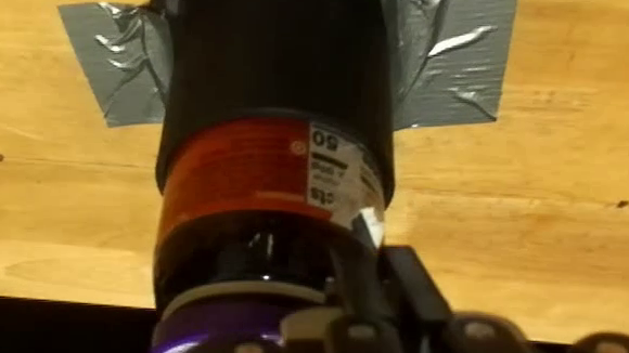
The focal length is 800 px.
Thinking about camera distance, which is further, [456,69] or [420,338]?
[456,69]

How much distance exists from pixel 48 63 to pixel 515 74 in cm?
18.6

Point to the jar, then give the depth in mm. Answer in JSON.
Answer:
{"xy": [236, 168], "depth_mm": 228}

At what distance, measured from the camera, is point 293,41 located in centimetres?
25.3

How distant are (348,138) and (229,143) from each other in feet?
0.120

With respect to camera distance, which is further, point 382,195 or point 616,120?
point 616,120

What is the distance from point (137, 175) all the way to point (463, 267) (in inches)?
7.23

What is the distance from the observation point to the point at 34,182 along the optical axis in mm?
385

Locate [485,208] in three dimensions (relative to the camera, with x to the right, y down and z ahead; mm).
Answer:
(81, 16, 395)

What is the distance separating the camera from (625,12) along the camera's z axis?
0.964 feet

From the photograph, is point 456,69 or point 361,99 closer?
point 361,99

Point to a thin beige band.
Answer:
(236, 288)

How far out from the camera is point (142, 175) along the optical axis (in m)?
0.380

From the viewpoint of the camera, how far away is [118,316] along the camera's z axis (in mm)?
698

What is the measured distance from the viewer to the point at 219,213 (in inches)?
8.66

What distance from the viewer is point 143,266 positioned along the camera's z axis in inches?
17.76

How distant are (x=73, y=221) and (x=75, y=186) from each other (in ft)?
0.111

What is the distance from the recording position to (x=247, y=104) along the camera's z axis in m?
0.240

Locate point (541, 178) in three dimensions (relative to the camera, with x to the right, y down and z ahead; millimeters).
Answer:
(102, 1, 373)
